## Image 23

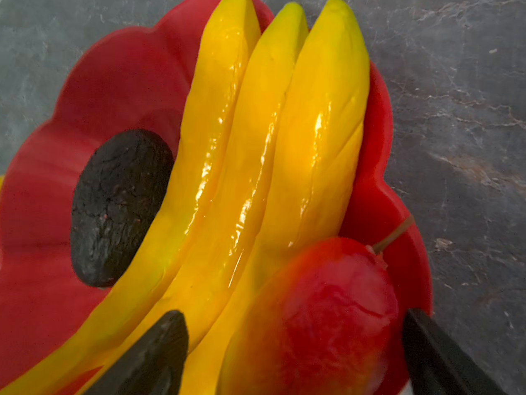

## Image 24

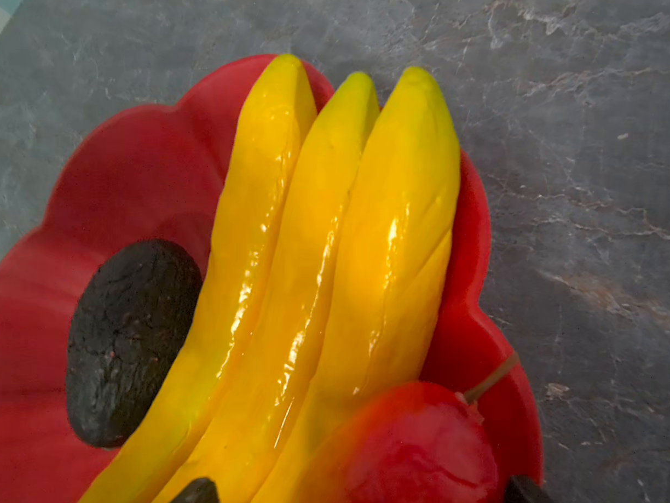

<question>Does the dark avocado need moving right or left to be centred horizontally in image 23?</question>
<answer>right</answer>
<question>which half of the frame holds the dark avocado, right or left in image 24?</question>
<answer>left</answer>
